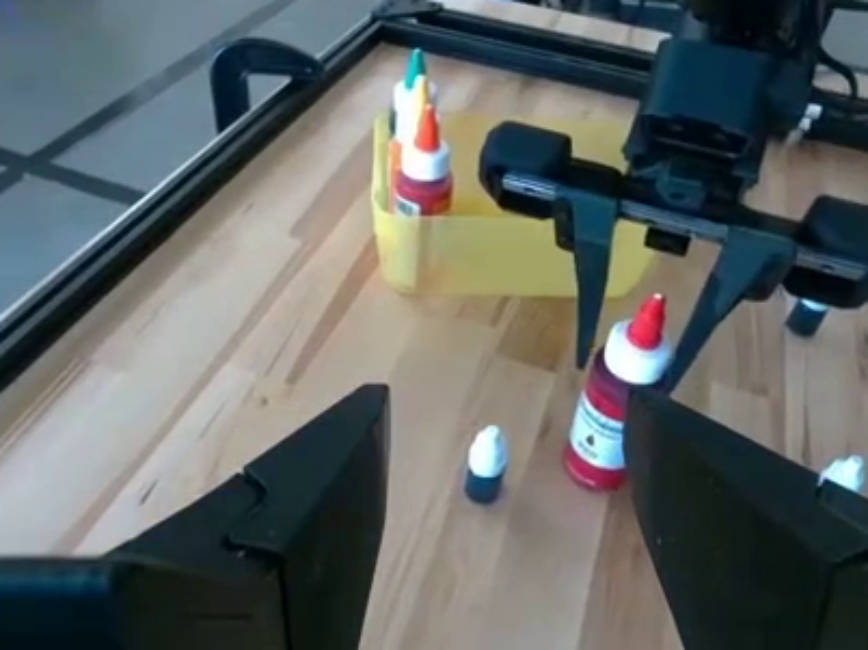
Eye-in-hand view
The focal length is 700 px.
How far are the gripper fingertips from the red-capped bottle seen at (631, 361)?
Answer:
About 20.7 cm
What is the forward (approach-axis) distance from the jaw tips to the yellow tray seen at (478, 251)?
Answer:
About 32.3 cm
